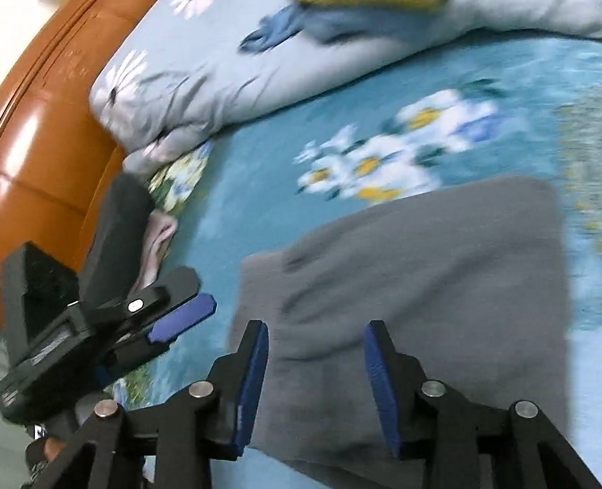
extra camera distance the spot at (110, 152) compared to the spot at (190, 133):
202 millimetres
the spot at (354, 45) range from camera:
326 millimetres
estimated depth of the spot at (149, 203):
517 millimetres
3D distance between the spot at (455, 138) and the spot at (110, 152):
925 millimetres
